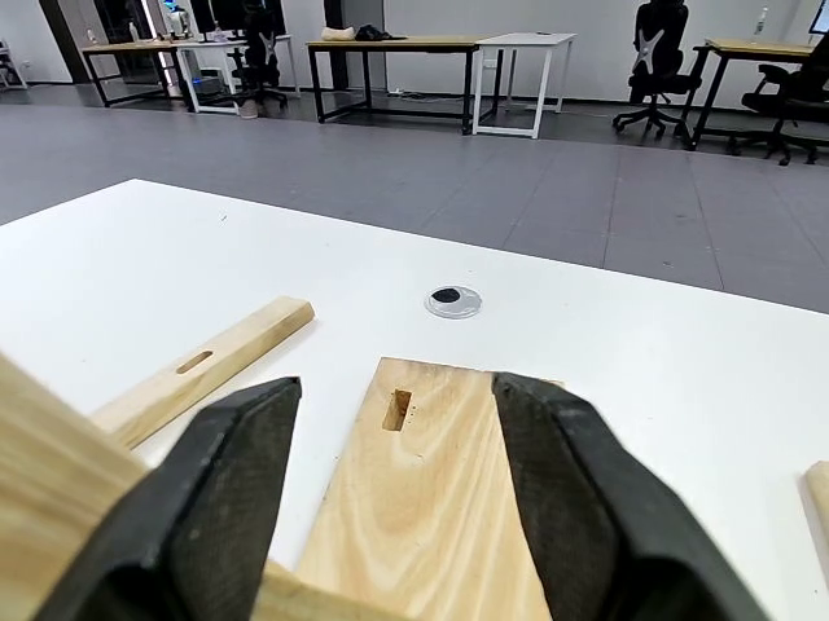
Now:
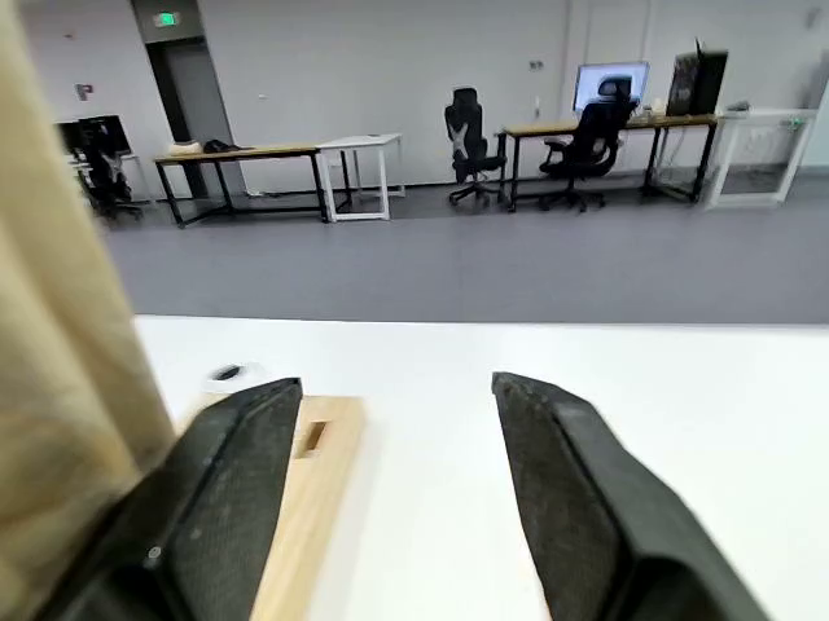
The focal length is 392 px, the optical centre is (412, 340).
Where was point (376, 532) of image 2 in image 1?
hidden
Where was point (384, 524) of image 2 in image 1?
hidden
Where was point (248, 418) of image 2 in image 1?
on the gripper
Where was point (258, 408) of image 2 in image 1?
on the gripper
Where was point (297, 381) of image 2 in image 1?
on the gripper
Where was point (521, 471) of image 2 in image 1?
on the gripper
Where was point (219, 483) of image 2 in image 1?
on the gripper
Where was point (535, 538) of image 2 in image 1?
on the gripper
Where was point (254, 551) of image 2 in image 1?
on the gripper
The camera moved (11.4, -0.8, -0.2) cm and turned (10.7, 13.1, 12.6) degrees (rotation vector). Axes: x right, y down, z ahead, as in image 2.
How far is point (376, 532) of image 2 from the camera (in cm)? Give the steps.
Match in image 1: hidden, so can't triangulate
Estimated depth ≈ 24.3 cm
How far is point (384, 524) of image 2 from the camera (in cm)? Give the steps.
Match in image 1: hidden, so can't triangulate
Estimated depth ≈ 24.7 cm
